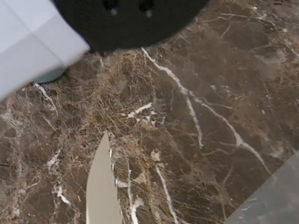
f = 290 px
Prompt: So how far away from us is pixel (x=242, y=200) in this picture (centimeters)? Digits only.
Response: 33.5

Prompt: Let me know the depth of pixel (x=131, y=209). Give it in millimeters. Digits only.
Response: 315

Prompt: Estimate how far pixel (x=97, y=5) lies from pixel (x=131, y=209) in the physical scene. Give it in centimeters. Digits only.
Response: 24.9

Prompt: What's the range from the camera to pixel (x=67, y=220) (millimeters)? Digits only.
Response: 301

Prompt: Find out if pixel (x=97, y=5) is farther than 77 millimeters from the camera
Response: yes

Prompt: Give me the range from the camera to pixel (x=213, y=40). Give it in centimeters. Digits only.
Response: 50.4

